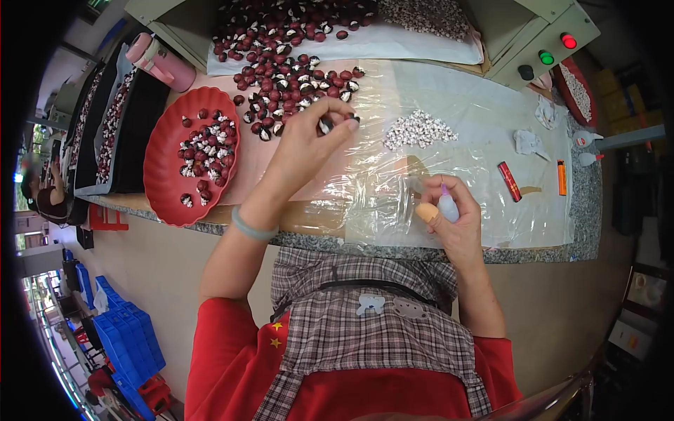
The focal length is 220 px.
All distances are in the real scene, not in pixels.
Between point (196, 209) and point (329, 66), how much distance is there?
0.349 metres

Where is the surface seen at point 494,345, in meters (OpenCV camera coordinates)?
(0.245, 0.220, 0.240)

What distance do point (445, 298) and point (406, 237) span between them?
0.745 feet

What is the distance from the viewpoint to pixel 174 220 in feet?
1.011

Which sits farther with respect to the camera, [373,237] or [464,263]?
[373,237]

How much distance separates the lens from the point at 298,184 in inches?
9.18

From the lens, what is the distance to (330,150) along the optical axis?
0.230 meters

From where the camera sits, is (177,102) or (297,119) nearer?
(297,119)

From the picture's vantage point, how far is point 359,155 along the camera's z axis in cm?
31.3

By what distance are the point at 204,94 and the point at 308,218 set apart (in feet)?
1.005

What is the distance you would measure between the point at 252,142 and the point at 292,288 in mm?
282

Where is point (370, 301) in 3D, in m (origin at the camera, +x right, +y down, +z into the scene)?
(0.030, 0.111, 0.249)

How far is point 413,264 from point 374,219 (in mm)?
165

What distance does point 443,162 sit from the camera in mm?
311

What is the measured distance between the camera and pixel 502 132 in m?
0.304

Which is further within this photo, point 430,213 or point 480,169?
point 480,169

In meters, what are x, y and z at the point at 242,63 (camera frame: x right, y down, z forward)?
(-0.200, -0.286, 0.308)

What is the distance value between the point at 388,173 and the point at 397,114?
97mm

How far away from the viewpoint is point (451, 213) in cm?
23.4

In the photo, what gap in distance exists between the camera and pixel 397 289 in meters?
0.363

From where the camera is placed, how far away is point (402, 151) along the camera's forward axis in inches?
12.18

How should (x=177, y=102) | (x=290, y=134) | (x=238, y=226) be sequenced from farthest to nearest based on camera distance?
(x=177, y=102) > (x=238, y=226) > (x=290, y=134)

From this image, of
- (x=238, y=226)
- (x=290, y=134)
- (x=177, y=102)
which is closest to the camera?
(x=290, y=134)
